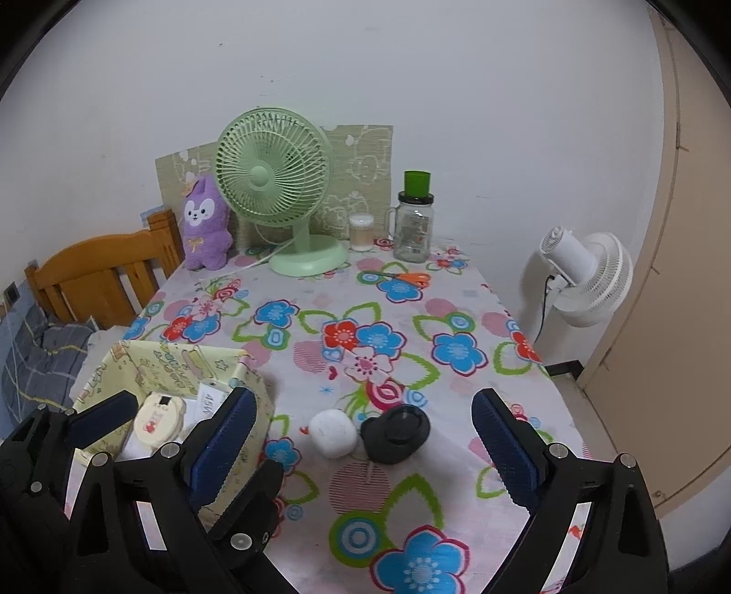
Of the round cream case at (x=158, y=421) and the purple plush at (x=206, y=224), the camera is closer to the round cream case.
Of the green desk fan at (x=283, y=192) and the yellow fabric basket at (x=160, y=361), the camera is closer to the yellow fabric basket.
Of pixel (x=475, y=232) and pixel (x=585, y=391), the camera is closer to pixel (x=475, y=232).
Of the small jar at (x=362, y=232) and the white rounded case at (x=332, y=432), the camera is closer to the white rounded case.
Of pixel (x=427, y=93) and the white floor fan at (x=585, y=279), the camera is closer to pixel (x=427, y=93).
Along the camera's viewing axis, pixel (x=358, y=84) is 461 millimeters out.
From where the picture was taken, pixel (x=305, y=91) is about 462 millimeters away.
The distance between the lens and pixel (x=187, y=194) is 526 millimeters.
